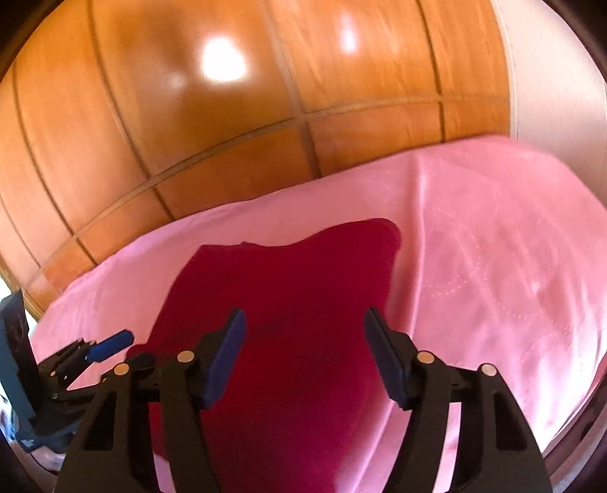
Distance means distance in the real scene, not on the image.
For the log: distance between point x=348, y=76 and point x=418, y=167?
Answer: Around 27.2 cm.
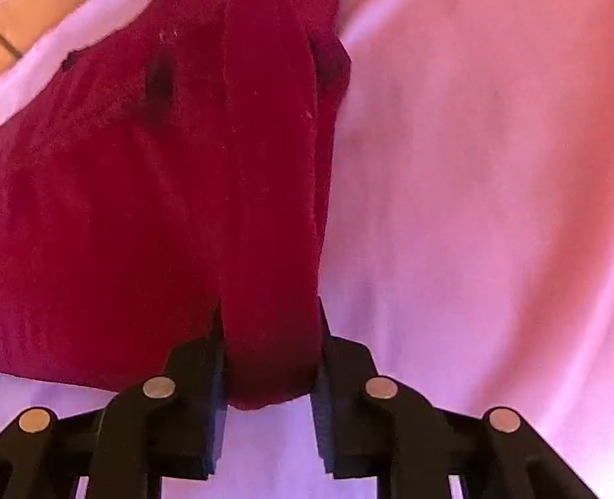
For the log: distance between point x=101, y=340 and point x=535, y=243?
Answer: Around 20.0 cm.
